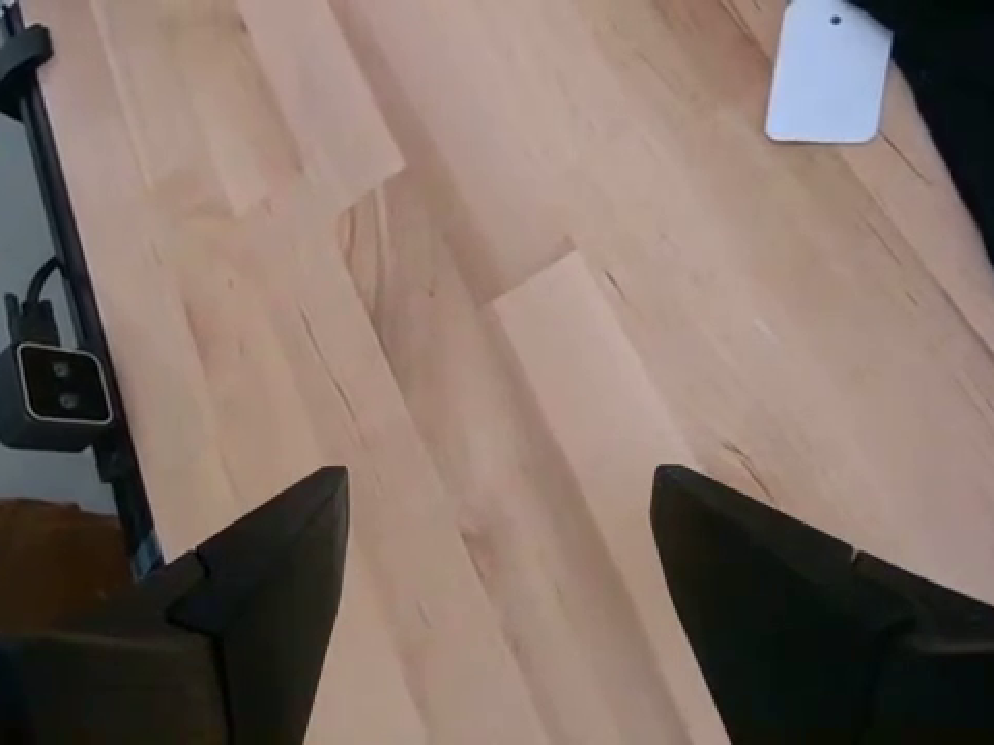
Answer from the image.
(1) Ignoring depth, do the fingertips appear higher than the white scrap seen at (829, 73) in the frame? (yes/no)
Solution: No.
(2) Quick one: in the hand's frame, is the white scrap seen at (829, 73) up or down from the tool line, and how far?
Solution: Up: 2.9 in.
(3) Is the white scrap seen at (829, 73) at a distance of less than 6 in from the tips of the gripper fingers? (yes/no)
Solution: No.
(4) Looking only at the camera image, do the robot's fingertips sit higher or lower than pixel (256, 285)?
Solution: Lower.
